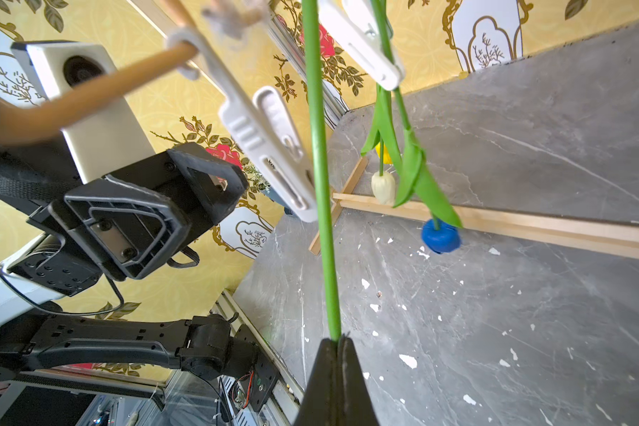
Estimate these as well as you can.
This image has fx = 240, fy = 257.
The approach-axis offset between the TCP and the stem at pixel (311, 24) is 1.9cm.
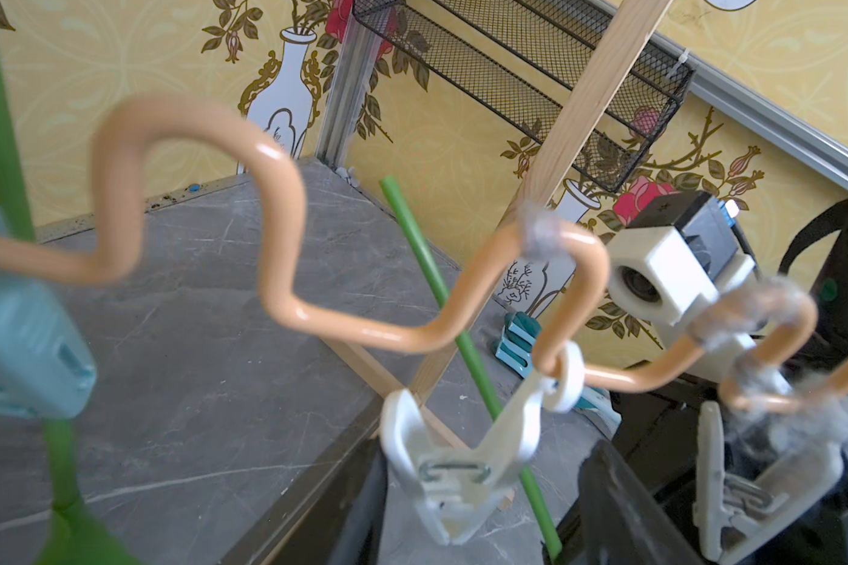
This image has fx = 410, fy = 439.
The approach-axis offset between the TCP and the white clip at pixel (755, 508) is 1.9cm.
